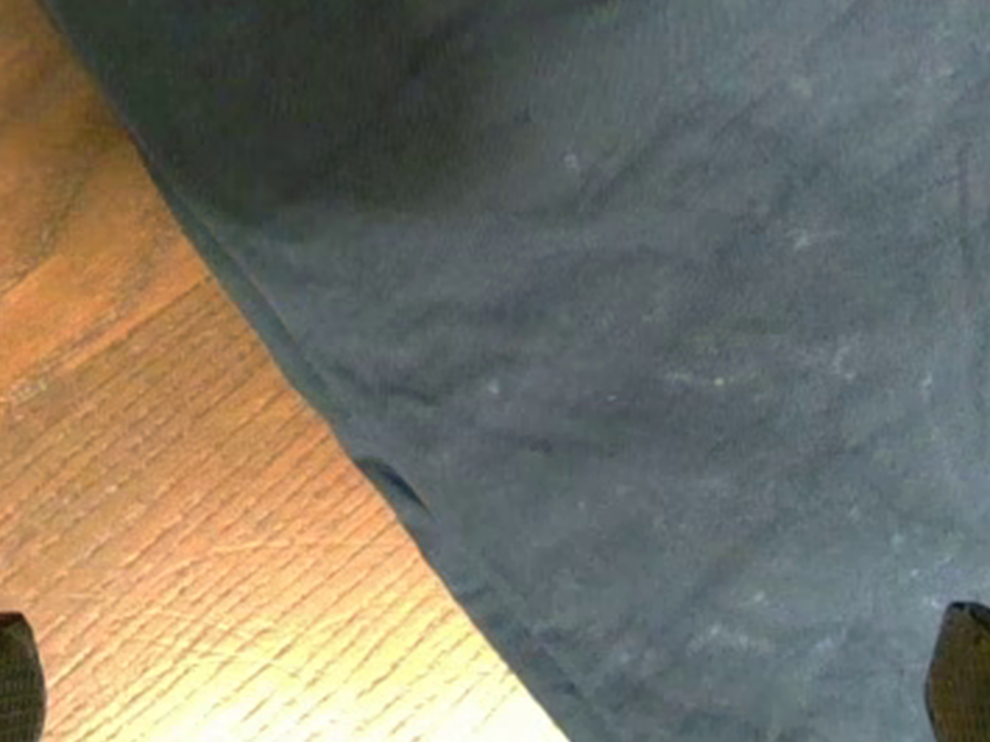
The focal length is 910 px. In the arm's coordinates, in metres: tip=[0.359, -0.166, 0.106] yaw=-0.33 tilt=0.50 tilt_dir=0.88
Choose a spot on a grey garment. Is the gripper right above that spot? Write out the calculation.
Grey garment: pixel (773, 199)
Where the gripper would land: (385, 527)
Gap right in the image ≈ 0.088 m
Gap up in the image ≈ 0.076 m
Image right, in the arm's axes = (cos(yaw), sin(yaw)) = (cos(-0.33), sin(-0.33)) = (0.946, -0.324)
Image up, in the arm's axes = (-sin(yaw), cos(yaw)) = (0.324, 0.946)
Move = gap right * image right + gap up * image up = 0.088 * (0.946, -0.324) + 0.076 * (0.324, 0.946) = (0.108, 0.043) m
New position = tip + move = (0.359, -0.166) + (0.108, 0.043) = (0.467, -0.123) m
Distance to move = sqrt(0.108^2 + 0.043^2) = 0.116 m
Lined up (within 0.02 m)? 0.116 >= 0.02, so no
